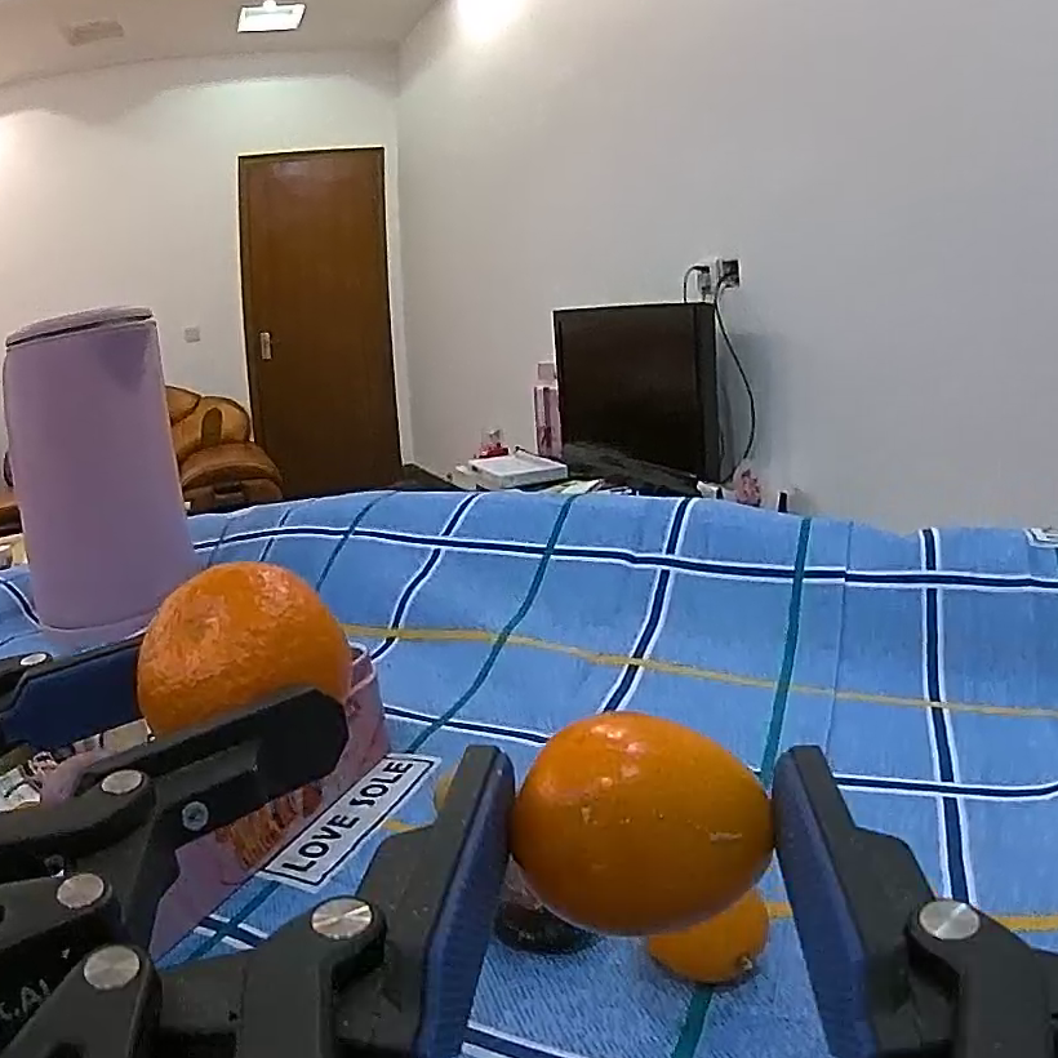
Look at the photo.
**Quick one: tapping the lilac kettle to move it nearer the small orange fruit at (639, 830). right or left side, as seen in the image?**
Left.

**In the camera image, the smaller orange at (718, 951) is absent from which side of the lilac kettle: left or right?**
Left.

